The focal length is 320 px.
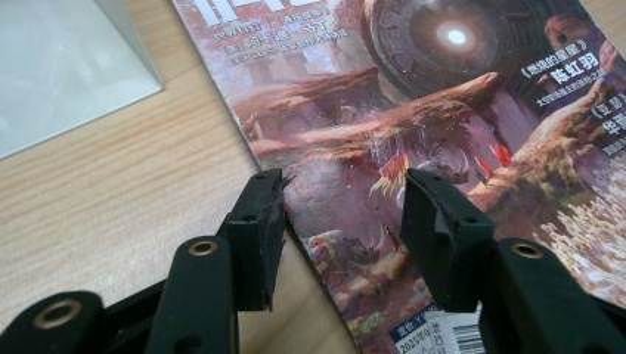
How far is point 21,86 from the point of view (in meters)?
0.124

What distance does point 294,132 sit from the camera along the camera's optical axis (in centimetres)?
11.3

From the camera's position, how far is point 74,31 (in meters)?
0.142

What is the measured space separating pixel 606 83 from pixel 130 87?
22.4 cm

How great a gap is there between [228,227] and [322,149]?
5.0 centimetres

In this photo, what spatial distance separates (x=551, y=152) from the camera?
128 millimetres

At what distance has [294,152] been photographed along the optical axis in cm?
10.8

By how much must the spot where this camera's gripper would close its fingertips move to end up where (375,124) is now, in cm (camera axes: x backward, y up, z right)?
(-1.0, 2.2, 1.4)

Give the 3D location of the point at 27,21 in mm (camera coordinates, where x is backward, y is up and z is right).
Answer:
(-141, 69, -126)

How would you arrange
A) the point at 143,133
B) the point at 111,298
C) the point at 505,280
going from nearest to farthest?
1. the point at 505,280
2. the point at 111,298
3. the point at 143,133

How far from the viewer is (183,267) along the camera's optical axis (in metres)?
0.061

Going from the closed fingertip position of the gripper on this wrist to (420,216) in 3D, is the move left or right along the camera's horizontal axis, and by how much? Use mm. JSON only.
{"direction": "right", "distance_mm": 19}

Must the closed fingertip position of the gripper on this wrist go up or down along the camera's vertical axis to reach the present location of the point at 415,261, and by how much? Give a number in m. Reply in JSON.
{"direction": "down", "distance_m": 0.021}

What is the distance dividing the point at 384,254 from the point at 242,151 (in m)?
0.064

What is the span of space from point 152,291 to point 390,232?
65mm

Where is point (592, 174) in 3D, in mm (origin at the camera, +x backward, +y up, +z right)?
(-135, 1, 118)

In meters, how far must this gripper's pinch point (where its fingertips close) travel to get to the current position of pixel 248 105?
0.047

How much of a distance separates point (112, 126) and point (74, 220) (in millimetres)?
39

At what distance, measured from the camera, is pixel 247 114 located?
121 millimetres

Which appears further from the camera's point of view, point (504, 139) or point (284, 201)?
point (504, 139)

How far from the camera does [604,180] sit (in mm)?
135

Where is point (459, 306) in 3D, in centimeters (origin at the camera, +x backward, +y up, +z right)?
(-7.4, -3.0, 3.4)

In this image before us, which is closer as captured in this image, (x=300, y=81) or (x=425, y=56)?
(x=300, y=81)

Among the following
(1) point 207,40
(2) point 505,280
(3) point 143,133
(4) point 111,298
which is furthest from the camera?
(1) point 207,40

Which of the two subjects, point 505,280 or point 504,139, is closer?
point 505,280

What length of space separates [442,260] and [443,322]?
0.078 feet

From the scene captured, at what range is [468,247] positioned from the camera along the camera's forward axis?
0.070 meters
